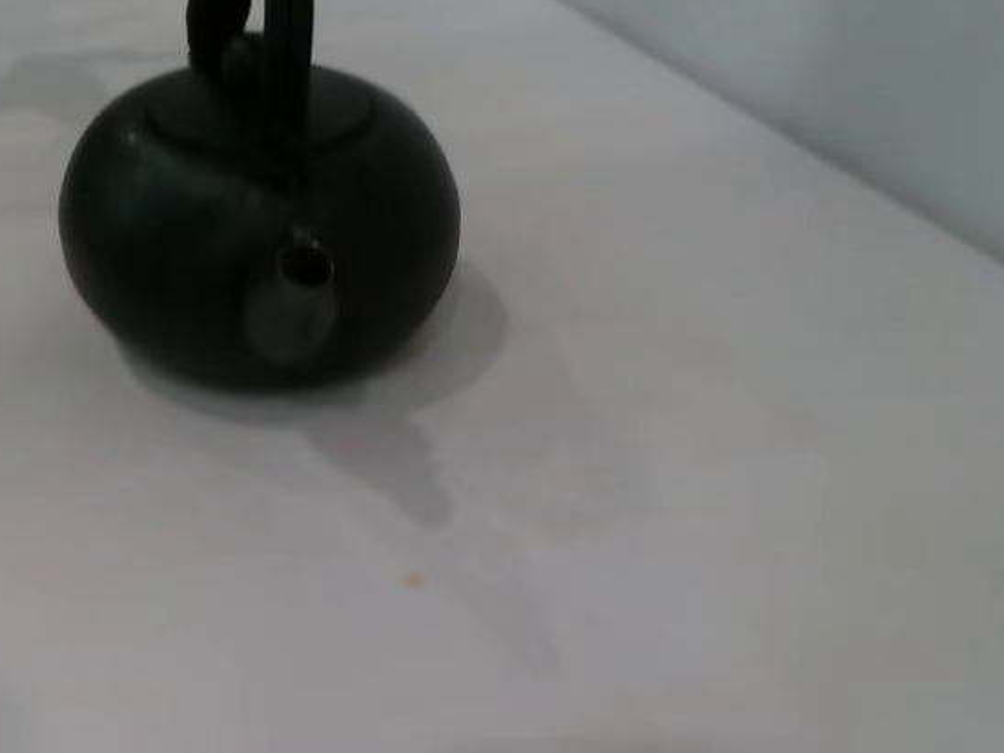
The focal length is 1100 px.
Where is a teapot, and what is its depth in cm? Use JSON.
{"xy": [256, 237], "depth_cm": 30.5}
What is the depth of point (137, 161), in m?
0.319
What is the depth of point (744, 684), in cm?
27.3
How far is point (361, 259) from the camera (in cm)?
31.8
